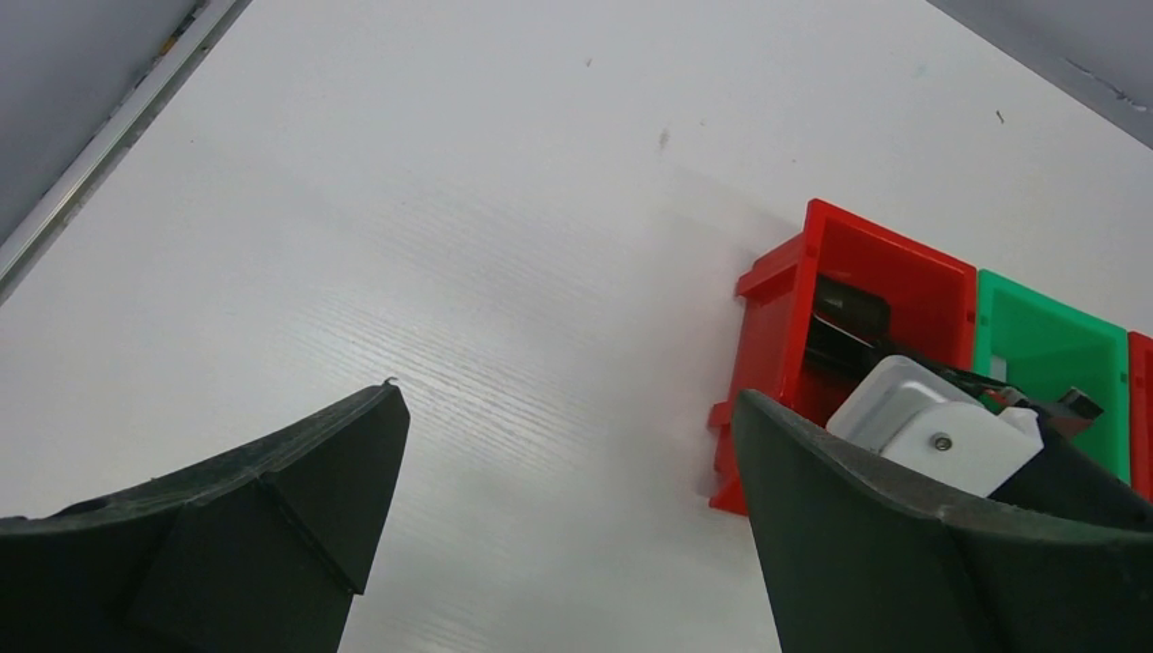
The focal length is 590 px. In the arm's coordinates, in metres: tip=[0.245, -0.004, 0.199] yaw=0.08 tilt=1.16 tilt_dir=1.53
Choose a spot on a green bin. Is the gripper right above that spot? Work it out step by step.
Green bin: pixel (1050, 347)
Going straight down, the gripper lands at: (489, 445)
Gap right in the image ~ 0.373 m
Gap up in the image ~ 0.072 m
Image right, in the arm's axes = (cos(yaw), sin(yaw)) = (cos(0.08), sin(0.08)) = (0.997, 0.080)
Image up, in the arm's axes = (-sin(yaw), cos(yaw)) = (-0.080, 0.997)
Move = gap right * image right + gap up * image up = 0.373 * (0.997, 0.080) + 0.072 * (-0.080, 0.997) = (0.366, 0.102) m
New position = tip + move = (0.245, -0.004) + (0.366, 0.102) = (0.611, 0.098) m
Distance to move = sqrt(0.366**2 + 0.102**2) = 0.380 m
Lined up (within 0.02 m)? 0.380 >= 0.02, so no
